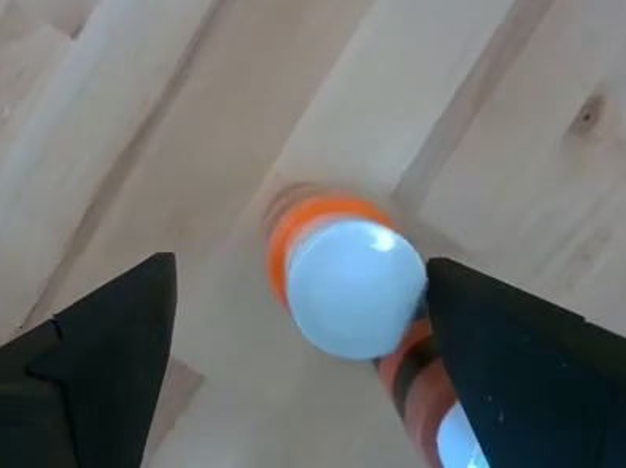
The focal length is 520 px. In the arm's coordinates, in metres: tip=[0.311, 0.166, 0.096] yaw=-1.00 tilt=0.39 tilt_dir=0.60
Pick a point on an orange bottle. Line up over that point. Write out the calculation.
Orange bottle: at (347, 286)
Going straight down, the gripper lands at: (303, 277)
Error right in the image ≈ 0.007 m
Error up in the image ≈ 0.000 m
Image right, in the arm's axes = (cos(yaw), sin(yaw)) = (cos(-1.00), sin(-1.00)) = (0.540, -0.841)
Image up, in the arm's axes = (-sin(yaw), cos(yaw)) = (0.841, 0.540)
Move = error right × image right + error up × image up = 0.007 × (0.540, -0.841) + 0.000 × (0.841, 0.540) = (0.004, -0.006) m
Goal = tip + move = (0.311, 0.166) + (0.004, -0.006) = (0.315, 0.160) m
Length of the move = √(0.004² + (-0.006)²) = 0.007 m
Lined up to begin with (within 0.02 m)? 0.007 < 0.02, so yes
